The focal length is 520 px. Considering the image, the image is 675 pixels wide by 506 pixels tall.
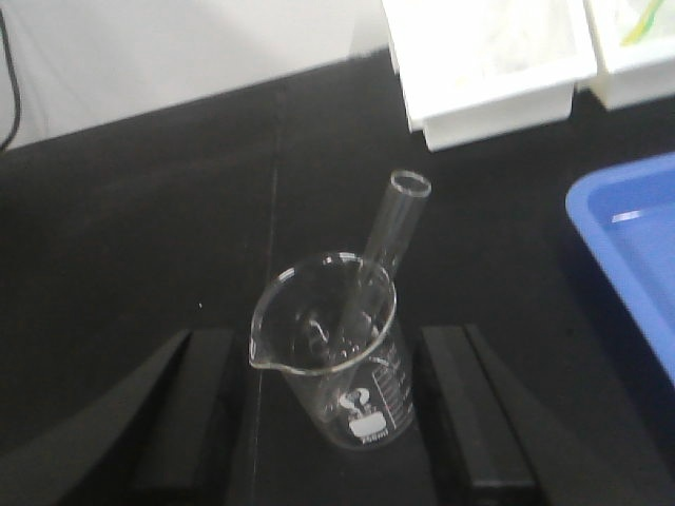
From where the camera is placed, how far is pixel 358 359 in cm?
24.8

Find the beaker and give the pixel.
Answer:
[364,411]

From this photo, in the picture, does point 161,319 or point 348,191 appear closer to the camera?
point 161,319

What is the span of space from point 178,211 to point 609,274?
40.4cm

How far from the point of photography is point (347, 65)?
2.269ft

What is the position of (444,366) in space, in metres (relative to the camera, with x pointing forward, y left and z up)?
(0.096, -0.023, -0.023)

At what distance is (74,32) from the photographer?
68.7cm

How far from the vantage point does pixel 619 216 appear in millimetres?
374

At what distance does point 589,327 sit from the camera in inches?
12.82

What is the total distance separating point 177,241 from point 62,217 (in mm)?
189

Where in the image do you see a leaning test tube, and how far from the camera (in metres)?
(385,234), 0.240 metres

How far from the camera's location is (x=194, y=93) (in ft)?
2.446

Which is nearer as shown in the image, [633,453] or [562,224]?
[633,453]

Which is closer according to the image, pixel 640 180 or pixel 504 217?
pixel 640 180

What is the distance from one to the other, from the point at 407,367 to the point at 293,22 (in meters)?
0.524

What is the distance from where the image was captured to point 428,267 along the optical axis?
1.302 feet

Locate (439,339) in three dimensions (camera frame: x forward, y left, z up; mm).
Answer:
(105, -24, -20)

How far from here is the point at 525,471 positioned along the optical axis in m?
0.071

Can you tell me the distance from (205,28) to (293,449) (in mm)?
558
